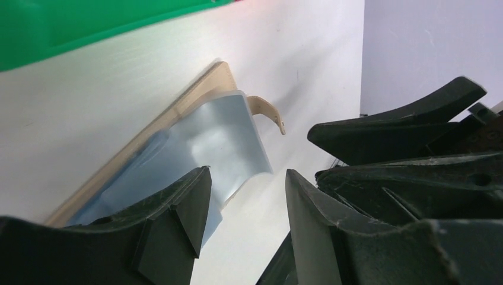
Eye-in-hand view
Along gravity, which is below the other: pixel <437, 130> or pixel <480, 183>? pixel <437, 130>
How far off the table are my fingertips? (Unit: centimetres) 5.6 centimeters
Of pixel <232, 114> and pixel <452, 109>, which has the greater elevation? pixel <452, 109>
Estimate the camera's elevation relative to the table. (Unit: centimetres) 13.8 centimeters
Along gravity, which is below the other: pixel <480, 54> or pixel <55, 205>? pixel <55, 205>
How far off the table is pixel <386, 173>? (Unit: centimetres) 12.3 centimeters
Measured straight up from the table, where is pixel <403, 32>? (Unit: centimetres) 6.4 centimeters
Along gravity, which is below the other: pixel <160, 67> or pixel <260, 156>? pixel <160, 67>
